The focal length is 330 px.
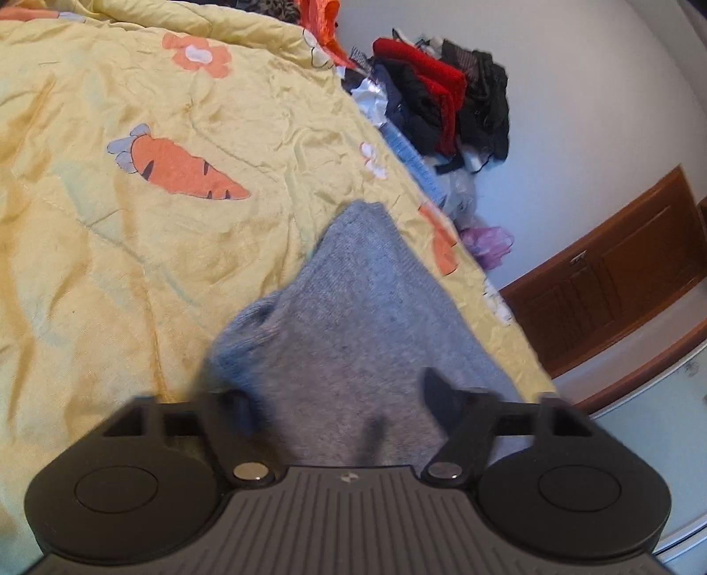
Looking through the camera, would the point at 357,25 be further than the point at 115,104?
Yes

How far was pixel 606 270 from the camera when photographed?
6.007ft

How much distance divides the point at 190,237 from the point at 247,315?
5.1cm

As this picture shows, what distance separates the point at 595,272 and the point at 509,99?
4.396ft

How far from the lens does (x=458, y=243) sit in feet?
1.89

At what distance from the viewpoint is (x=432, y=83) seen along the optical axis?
1.26m

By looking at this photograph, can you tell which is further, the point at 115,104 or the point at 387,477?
the point at 115,104

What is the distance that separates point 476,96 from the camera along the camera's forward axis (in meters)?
1.40

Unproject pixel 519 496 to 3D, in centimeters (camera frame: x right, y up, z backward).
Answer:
(3.2, -3.8, -4.7)

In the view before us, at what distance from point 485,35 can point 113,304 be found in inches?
99.60

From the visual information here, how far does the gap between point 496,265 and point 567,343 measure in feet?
3.08

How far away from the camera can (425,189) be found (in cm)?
71.7

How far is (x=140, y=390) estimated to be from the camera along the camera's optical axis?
0.10 m

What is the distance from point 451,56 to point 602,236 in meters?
1.54

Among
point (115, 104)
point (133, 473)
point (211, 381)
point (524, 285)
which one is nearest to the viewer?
point (133, 473)

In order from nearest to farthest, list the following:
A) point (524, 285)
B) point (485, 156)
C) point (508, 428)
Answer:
1. point (508, 428)
2. point (485, 156)
3. point (524, 285)

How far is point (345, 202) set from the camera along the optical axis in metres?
0.30

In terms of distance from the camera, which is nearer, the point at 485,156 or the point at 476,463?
the point at 476,463

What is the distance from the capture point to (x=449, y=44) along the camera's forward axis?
1.38m

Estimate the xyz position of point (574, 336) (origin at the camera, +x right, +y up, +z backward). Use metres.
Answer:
(1.729, -0.318, -2.085)

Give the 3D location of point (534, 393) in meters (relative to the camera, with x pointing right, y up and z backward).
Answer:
(0.331, -0.174, -0.500)

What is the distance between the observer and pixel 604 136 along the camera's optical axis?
154.5cm

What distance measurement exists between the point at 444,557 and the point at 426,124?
1.60 metres
